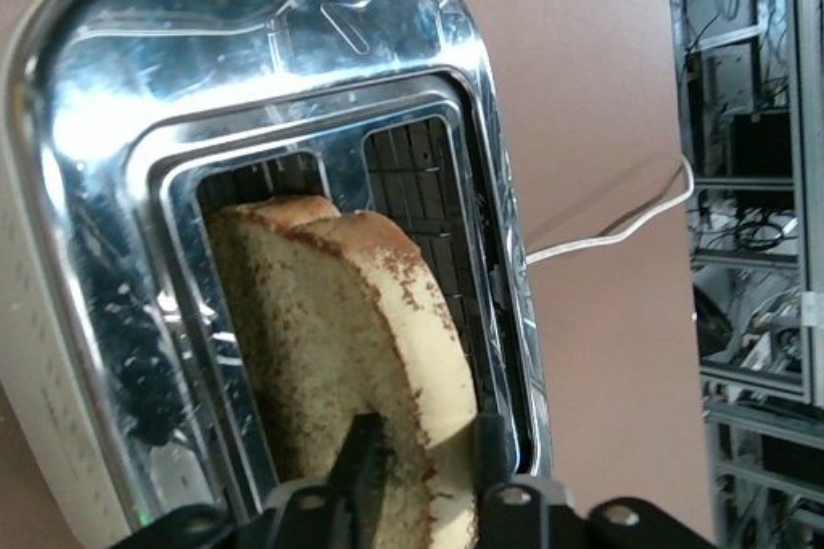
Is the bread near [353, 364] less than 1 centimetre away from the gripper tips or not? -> no
